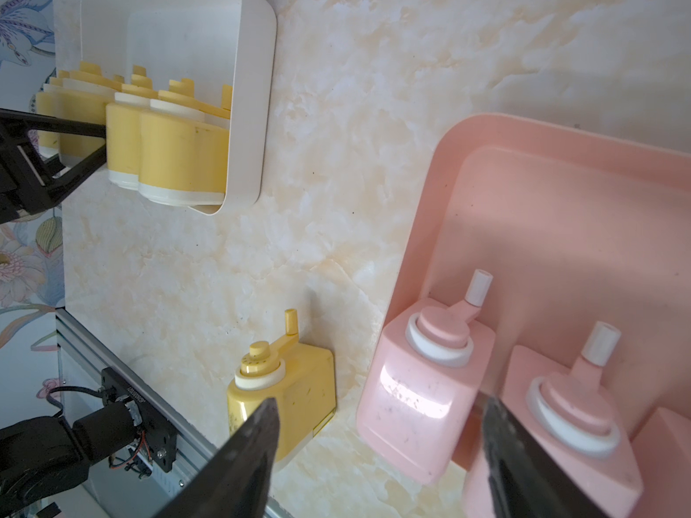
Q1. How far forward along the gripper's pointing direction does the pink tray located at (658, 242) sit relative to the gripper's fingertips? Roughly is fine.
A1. Approximately 8 cm

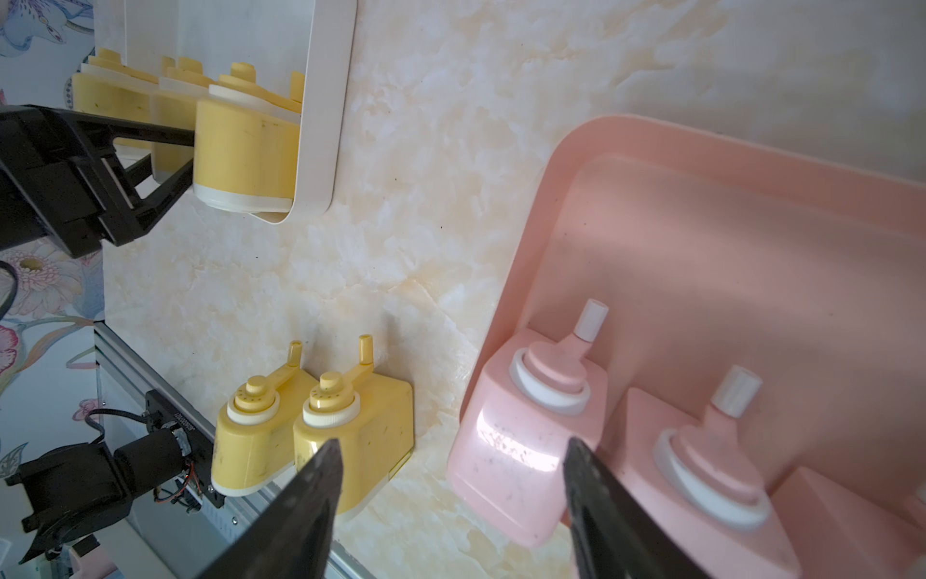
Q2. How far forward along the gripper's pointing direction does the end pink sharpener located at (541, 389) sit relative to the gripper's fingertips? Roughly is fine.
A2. Approximately 4 cm

